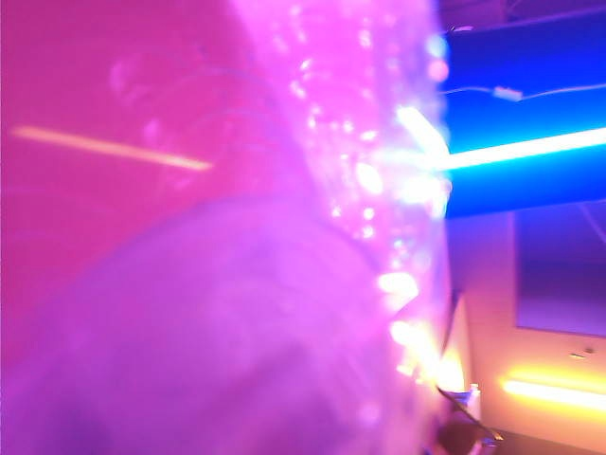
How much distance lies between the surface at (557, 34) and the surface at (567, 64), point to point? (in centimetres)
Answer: 8.6 cm
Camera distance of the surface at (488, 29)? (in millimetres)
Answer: 1150 mm
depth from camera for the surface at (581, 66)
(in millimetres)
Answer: 1148 mm
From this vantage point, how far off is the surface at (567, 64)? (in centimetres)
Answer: 115.6 cm
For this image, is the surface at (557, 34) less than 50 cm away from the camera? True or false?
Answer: false
